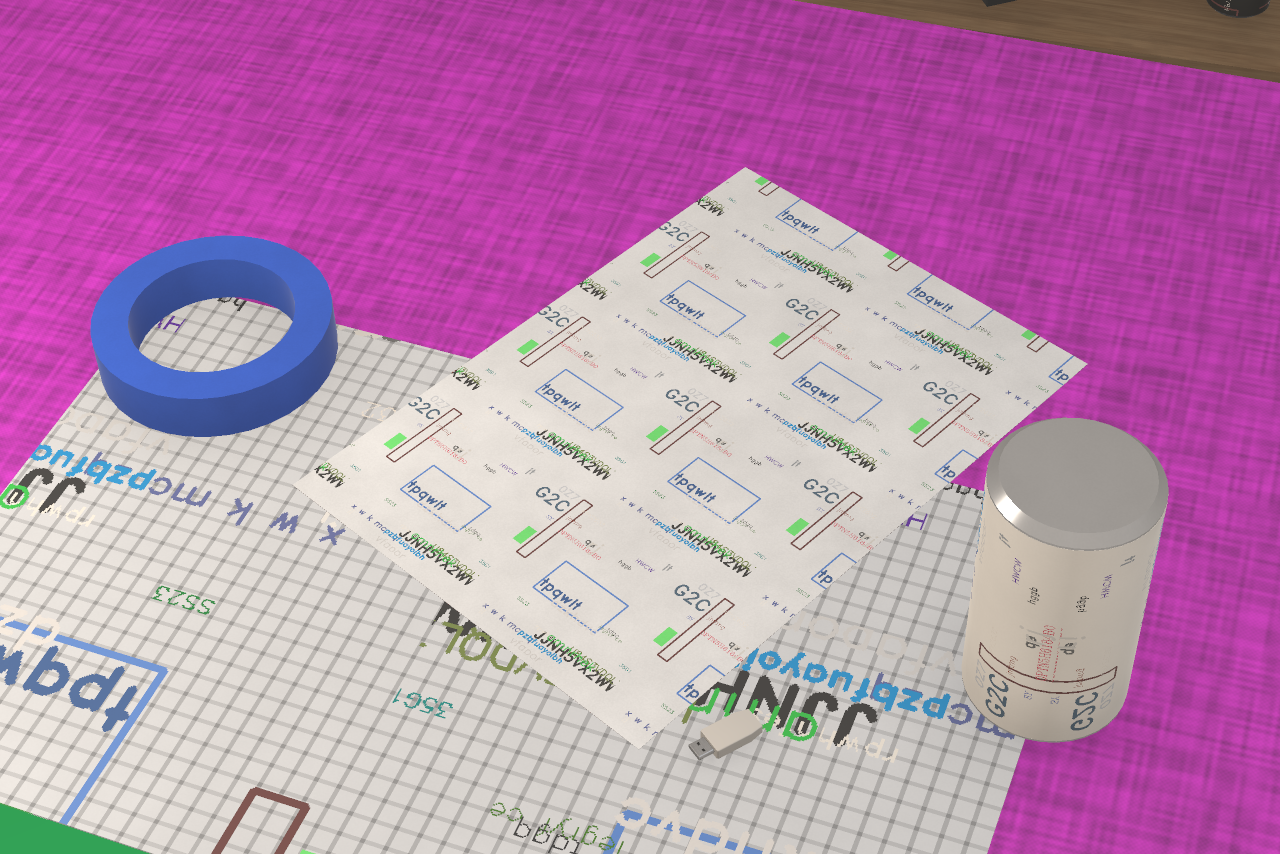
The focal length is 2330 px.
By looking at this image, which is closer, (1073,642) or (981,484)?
(1073,642)

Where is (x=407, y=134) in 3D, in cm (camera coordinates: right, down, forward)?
(-11.9, -15.0, 119.5)

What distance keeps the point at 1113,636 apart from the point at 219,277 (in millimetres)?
463

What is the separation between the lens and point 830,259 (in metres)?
1.12

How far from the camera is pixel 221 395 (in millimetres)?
1028

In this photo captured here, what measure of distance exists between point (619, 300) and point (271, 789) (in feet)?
1.02

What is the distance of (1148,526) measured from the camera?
0.84 metres

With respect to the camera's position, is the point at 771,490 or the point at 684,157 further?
the point at 684,157

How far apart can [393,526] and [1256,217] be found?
45.2 cm

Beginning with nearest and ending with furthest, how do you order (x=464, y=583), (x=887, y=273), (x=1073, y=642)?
1. (x=1073, y=642)
2. (x=464, y=583)
3. (x=887, y=273)

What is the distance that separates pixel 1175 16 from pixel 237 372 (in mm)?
1613

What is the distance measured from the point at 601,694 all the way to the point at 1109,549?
0.22 m

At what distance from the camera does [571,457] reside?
1.03 metres

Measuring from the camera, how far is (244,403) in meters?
1.03

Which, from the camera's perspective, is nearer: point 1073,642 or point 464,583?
point 1073,642

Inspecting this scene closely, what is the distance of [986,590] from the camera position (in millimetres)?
878

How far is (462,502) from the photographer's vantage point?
1.01 meters

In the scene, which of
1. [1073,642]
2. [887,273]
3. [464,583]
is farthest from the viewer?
[887,273]

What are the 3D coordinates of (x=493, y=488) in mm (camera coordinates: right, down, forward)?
(-64, 27, 1018)

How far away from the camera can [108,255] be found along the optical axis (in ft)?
3.72

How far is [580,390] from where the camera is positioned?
106.0cm

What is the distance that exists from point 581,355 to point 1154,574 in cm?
27.8

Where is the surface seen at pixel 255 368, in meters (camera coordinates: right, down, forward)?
(-0.171, -0.026, 1.040)
